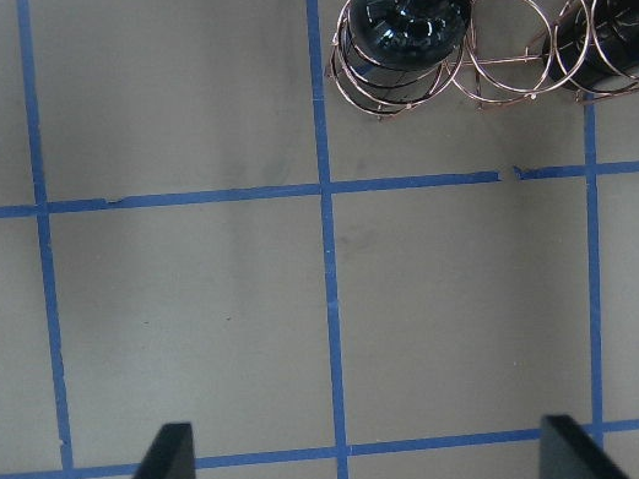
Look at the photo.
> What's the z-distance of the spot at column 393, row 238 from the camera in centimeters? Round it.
51 centimeters
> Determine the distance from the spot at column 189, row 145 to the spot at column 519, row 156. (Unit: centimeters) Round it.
29 centimeters
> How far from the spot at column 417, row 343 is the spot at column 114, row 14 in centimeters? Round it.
39 centimeters
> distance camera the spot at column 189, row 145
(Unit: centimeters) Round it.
49 centimeters
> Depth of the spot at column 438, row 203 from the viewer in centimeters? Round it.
50 centimeters
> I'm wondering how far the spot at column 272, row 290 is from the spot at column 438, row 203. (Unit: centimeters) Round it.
17 centimeters
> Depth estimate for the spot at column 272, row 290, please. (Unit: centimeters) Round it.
51 centimeters
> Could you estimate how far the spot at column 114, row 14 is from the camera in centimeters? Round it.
48 centimeters
